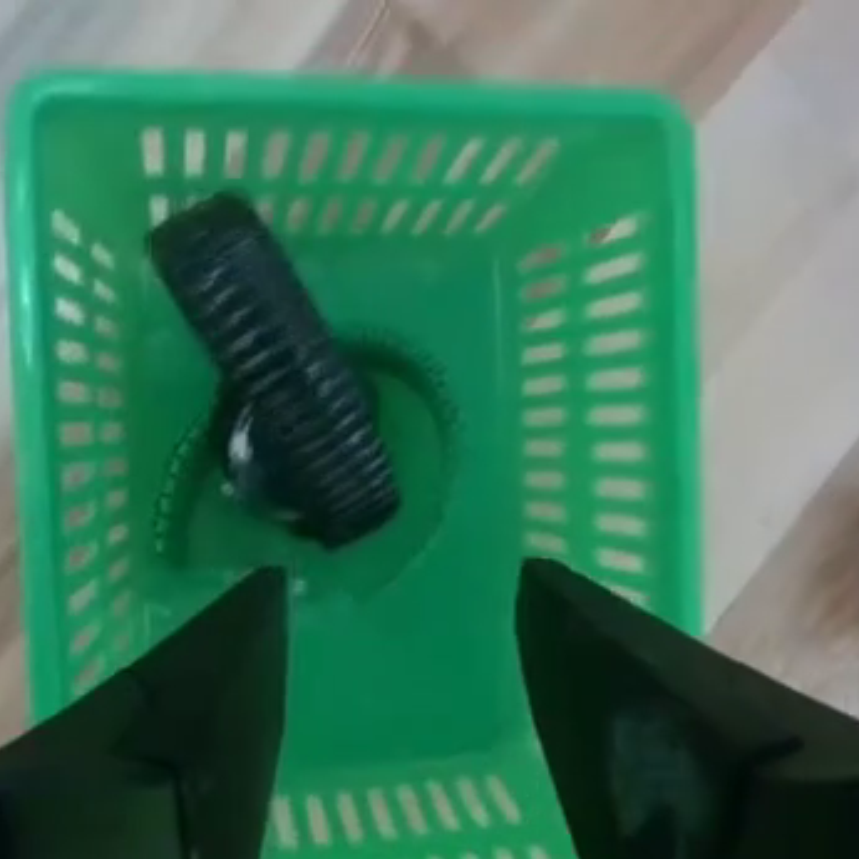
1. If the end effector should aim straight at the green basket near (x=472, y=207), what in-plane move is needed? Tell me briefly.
Shift 0.7 in to the right and 1.8 in up.
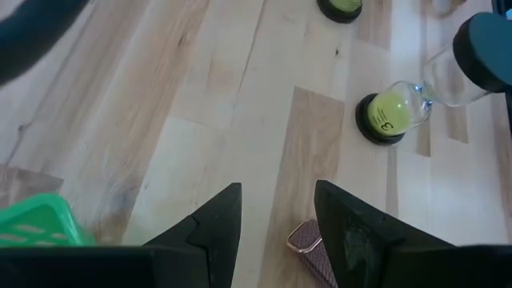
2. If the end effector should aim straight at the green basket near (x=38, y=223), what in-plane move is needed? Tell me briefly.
Shift 3.9 in to the left and 0.3 in down.
